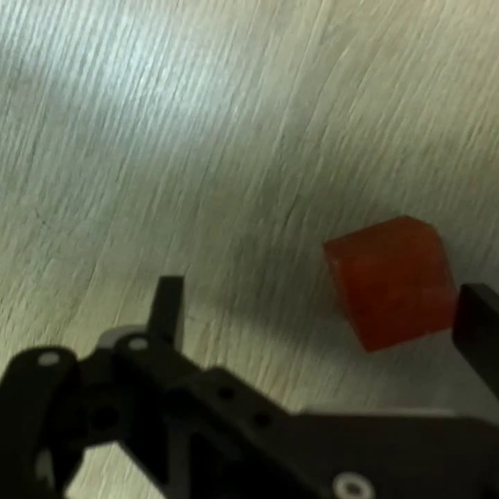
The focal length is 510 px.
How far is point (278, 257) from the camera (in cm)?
22.6
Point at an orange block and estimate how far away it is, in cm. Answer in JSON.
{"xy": [387, 260], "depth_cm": 18.7}
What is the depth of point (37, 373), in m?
0.10
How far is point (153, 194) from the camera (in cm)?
22.5
